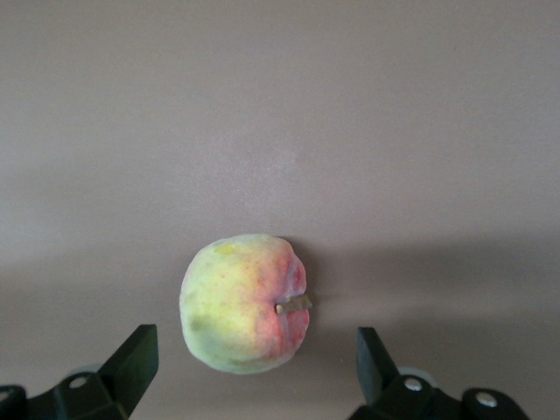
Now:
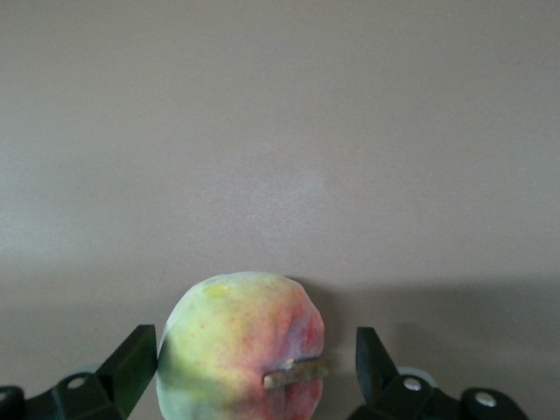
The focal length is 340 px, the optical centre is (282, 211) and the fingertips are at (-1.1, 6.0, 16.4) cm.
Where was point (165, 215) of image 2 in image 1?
[161, 193]
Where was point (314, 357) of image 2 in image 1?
[301, 294]
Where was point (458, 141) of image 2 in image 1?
[406, 118]
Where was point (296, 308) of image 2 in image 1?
[288, 256]
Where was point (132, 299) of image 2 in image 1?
[139, 266]
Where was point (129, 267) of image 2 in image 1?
[134, 239]
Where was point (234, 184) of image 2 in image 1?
[219, 163]
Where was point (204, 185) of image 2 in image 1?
[193, 166]
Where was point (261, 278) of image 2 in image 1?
[258, 237]
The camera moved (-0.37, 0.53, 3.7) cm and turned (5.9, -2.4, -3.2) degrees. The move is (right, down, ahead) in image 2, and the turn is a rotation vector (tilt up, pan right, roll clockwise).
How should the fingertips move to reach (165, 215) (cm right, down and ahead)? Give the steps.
Same point in image 1: (161, 193)
Lens distortion: small
Without the rotation = (161, 193) rotated by (-5.9, 2.4, 3.2) degrees = (177, 222)
Disparity in x = 177 − 165 = 12 px
Pixels from centre = 177 − 282 = -105 px
Depth = (focal length × move right − pixels from centre × move ahead) ÷ disparity = (340 × (-0.37) − (-105) × 3.7) ÷ 12 = (-125.8 − (-388.5)) ÷ 12 = 262.7 ÷ 12 = 21.9 cm
Right of the camera = (x − centre x) × depth ÷ focal length = (165 − 282) × 21.9 ÷ 340 = -7.5 cm
Down from the camera = (y − centre y) × depth ÷ focal length = (215 − 211) × 21.9 ÷ 340 = 0.3 cm
Offset = (right, down, depth) − fingertips = (-7.5, 0.3, 21.9) − (-1.1, 6.0, 16.4) = (-6.4, -5.7, 5.5) cm
Would the fingertips close on that exact spot? no
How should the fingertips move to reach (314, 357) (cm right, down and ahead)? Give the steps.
Same point in image 1: (301, 294)
Lens distortion: small, but there's too little parallax to triangulate reliably
Estimated depth ≈ 14.8 cm
Right of the camera = (x − centre x) × depth ÷ focal length = (314 − 282) × 14.8 ÷ 340 = 1.4 cm
Down from the camera = (y − centre y) × depth ÷ focal length = (357 − 211) × 14.8 ÷ 340 = 6.4 cm
Offset = (right, down, depth) − fingertips = (1.4, 6.4, 14.8) − (-1.1, 6.0, 16.4) = (2.5, 0.4, -1.6) cm
Would the fingertips close on that exact spot? maybe
